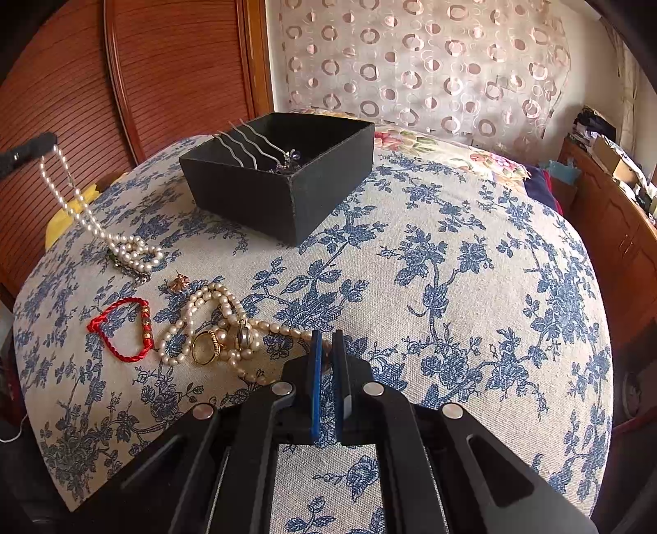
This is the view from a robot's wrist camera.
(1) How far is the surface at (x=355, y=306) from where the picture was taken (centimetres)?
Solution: 14.5
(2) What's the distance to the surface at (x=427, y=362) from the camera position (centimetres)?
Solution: 12.0
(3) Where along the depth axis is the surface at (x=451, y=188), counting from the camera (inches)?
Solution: 9.0
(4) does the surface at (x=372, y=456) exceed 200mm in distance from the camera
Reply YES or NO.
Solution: NO
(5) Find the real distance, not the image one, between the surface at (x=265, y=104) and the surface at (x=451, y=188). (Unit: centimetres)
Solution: 221.8
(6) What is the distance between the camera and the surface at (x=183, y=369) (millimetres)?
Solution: 120
